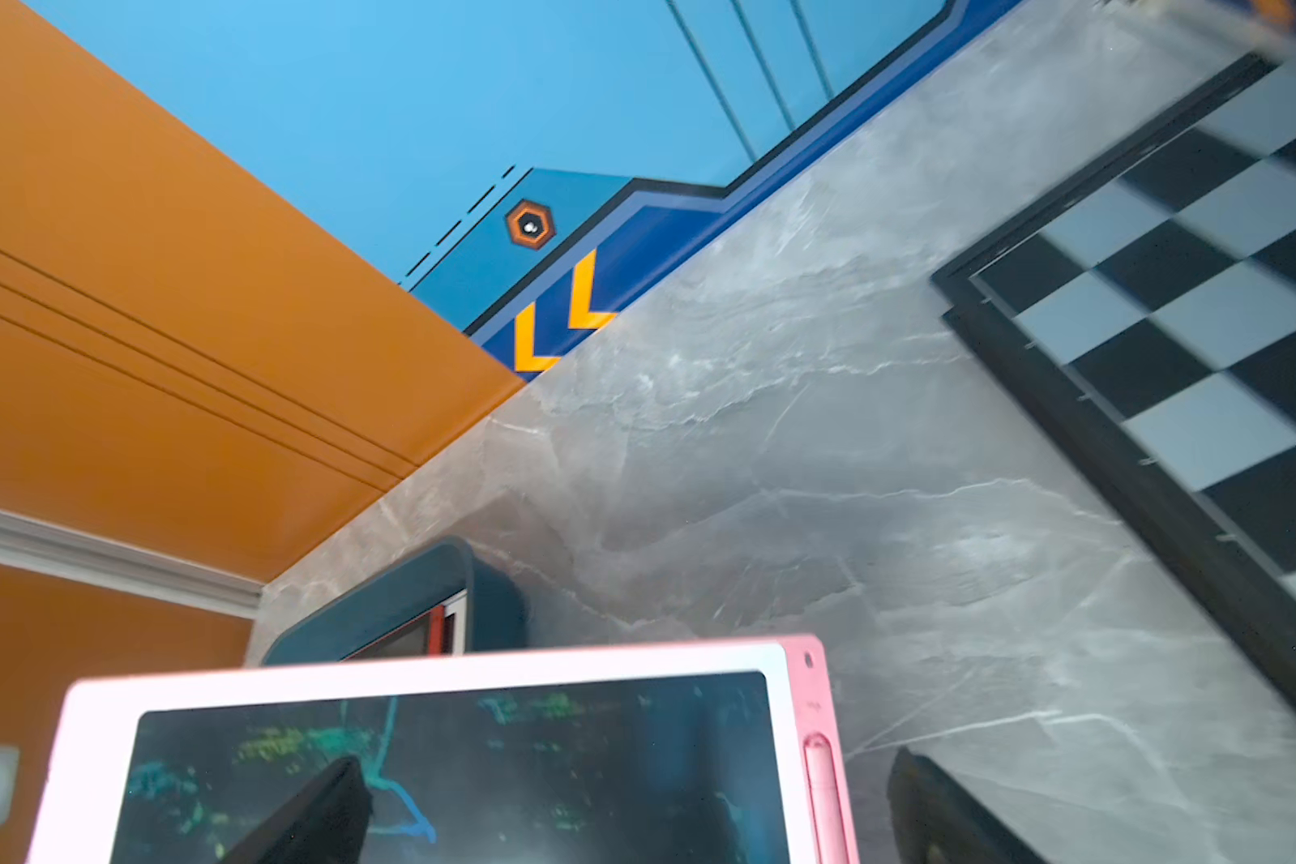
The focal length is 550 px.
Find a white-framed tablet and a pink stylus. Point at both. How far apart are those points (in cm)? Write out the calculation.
White-framed tablet: at (590, 792), depth ~ 19.0 cm
Pink stylus: at (817, 747), depth ~ 19.3 cm
Gap in the image plane ~ 8.1 cm
Depth gap = 19.3 - 19.0 = 0.3 cm
Total distance = sqrt(gap in the image plane**2 + depth gap**2) = sqrt(8.1**2 + 0.3**2) = 8.1 cm
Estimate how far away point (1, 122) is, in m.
0.389
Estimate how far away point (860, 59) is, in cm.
43.8
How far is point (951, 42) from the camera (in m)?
0.430
